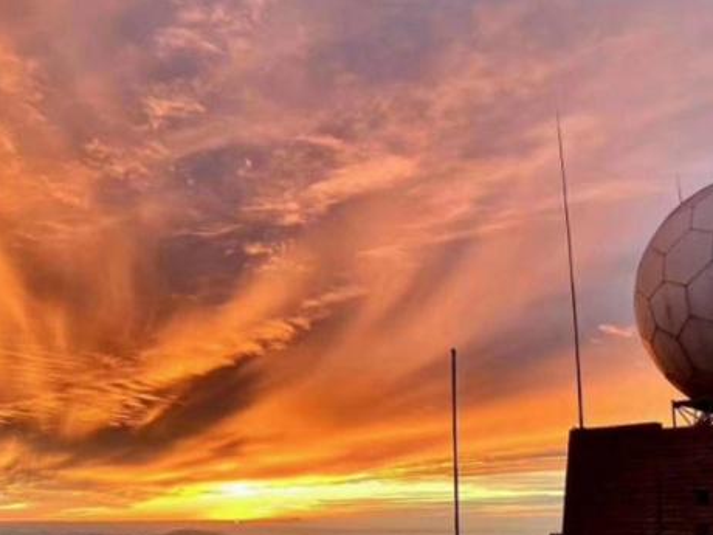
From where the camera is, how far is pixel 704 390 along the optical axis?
55.2 ft

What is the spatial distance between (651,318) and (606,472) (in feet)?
11.1

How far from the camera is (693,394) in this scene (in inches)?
681

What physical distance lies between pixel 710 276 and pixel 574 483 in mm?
5174

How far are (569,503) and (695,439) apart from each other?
127 inches

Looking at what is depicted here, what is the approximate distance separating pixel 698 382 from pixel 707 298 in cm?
194

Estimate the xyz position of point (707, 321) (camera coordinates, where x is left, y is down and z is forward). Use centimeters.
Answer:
(-690, 107, 1592)

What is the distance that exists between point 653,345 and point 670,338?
0.72 metres

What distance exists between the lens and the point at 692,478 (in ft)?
49.9

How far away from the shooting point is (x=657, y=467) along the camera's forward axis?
51.9ft

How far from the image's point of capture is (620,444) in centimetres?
1663

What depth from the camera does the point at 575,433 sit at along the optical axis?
17.4 metres

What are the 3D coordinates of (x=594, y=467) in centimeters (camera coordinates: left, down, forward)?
(-499, 419, 1692)

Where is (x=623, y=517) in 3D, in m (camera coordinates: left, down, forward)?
(-5.34, 4.98, 16.11)

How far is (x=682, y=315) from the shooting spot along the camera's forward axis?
1639 cm

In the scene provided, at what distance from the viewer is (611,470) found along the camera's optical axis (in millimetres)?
16610

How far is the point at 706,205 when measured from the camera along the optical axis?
17.0m

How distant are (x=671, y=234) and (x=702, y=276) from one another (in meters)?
1.52
